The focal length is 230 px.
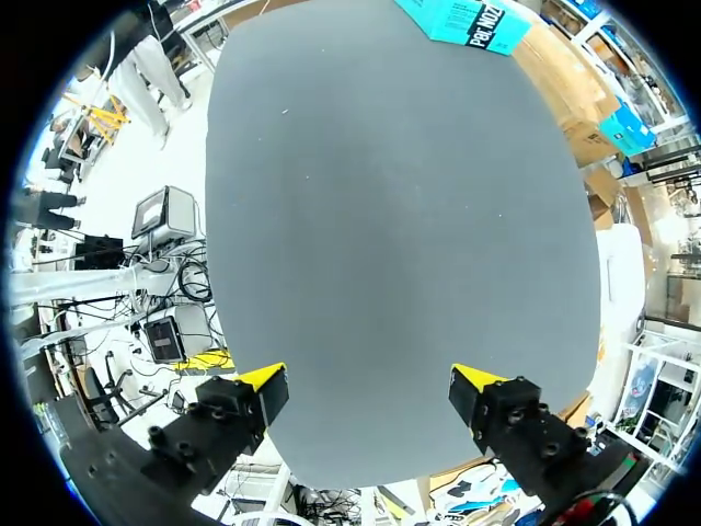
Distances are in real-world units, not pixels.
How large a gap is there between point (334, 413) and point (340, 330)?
12.7cm

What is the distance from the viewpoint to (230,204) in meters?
0.271

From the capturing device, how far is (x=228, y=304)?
275mm

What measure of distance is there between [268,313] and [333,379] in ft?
0.396

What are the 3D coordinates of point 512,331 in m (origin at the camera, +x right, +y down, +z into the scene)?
(0.219, 0.078, 0.288)

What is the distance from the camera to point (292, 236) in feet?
0.900

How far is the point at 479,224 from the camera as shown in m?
0.280

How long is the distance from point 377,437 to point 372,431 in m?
0.016

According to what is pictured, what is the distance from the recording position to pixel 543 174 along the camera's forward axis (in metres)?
0.282

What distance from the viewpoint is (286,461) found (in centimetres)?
28.7

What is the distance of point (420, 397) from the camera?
0.941 ft

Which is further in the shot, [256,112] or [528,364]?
[528,364]

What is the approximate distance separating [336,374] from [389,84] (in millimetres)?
442

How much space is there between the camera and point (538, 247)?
0.934 feet

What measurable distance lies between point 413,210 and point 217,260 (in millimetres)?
274

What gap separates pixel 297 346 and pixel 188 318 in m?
0.841

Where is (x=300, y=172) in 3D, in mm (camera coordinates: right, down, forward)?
(-85, -140, 272)

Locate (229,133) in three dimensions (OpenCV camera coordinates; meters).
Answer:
(-0.217, -0.234, 0.265)

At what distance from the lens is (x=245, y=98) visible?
263 millimetres
